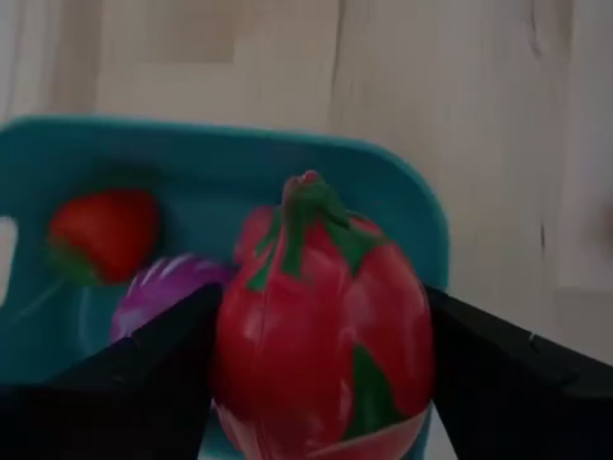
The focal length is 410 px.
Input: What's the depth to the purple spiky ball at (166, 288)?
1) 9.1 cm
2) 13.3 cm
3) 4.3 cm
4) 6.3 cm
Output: 2
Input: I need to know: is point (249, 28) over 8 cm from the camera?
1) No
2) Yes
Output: 2
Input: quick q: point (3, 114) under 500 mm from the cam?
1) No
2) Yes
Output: 2
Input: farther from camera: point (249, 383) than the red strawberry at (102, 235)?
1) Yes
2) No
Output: 2
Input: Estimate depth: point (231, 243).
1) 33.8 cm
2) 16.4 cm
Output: 2
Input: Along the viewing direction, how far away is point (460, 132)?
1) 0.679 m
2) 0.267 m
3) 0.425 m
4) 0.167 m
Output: 4
